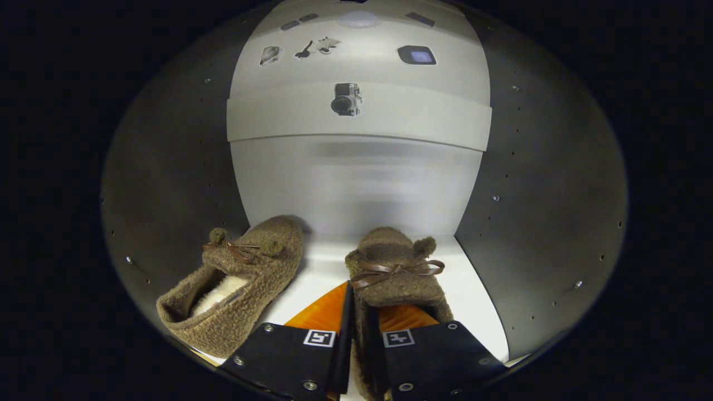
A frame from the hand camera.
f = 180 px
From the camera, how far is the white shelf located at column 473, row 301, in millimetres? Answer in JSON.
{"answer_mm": 158}

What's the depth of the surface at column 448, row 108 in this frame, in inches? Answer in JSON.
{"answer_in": 6.7}

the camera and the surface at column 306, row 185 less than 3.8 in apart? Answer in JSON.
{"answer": false}

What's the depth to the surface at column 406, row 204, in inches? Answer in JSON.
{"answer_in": 9.5}

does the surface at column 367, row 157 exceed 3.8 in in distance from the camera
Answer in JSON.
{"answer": true}

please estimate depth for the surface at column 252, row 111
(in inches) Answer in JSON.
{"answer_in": 6.6}

